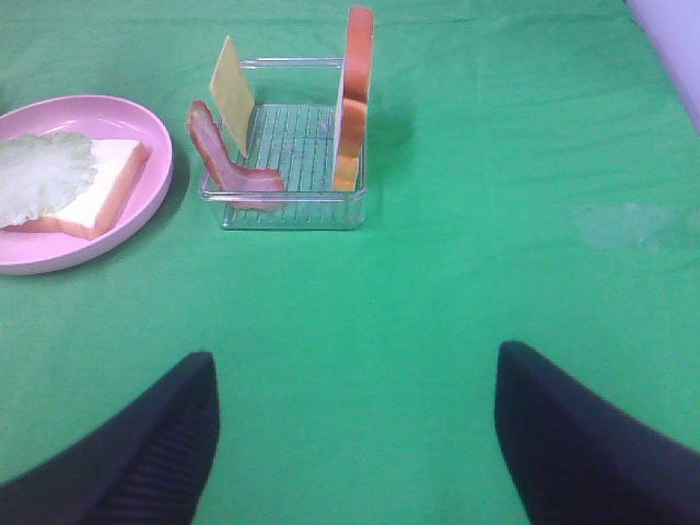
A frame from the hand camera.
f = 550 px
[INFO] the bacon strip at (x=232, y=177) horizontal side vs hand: left
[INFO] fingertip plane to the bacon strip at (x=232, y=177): 0.359 meters
